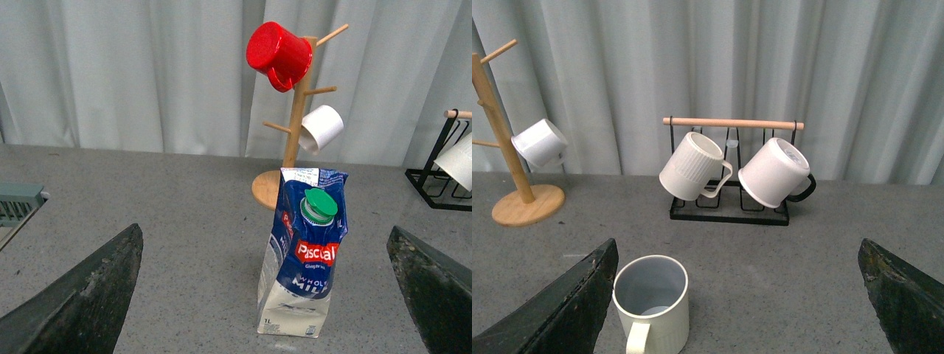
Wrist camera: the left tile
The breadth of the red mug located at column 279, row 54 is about 0.093 m.
